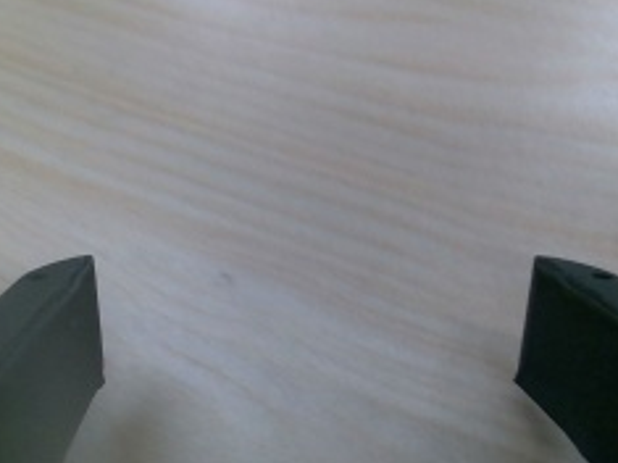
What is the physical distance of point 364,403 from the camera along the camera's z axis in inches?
4.21

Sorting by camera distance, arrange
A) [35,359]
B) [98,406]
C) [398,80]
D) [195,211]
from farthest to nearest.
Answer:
[398,80]
[195,211]
[98,406]
[35,359]

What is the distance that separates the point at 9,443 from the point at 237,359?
0.054 m

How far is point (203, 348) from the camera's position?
0.113 meters

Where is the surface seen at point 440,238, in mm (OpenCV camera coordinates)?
(28, 2, 127)

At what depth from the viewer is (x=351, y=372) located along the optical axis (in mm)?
110

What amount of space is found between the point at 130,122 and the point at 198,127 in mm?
19

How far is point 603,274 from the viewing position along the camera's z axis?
0.278 feet

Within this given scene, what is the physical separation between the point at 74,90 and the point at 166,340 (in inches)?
3.18

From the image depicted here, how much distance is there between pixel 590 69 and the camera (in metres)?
0.155

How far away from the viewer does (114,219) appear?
0.426 feet

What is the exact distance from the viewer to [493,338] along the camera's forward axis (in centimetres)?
11.4

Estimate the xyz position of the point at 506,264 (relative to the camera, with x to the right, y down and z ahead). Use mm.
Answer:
(41, 7, 123)

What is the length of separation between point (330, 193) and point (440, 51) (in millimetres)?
56

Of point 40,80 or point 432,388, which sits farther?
point 40,80

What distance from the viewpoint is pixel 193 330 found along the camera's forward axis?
0.115 metres

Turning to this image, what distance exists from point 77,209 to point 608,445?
11.4cm

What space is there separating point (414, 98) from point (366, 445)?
88mm

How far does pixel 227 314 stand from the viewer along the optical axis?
0.384ft

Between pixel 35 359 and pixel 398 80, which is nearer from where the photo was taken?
pixel 35 359

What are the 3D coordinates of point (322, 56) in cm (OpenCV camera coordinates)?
(0.3, -4.8, 15.9)

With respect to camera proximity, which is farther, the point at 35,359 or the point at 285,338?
the point at 285,338

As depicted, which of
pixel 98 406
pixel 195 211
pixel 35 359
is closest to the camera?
pixel 35 359
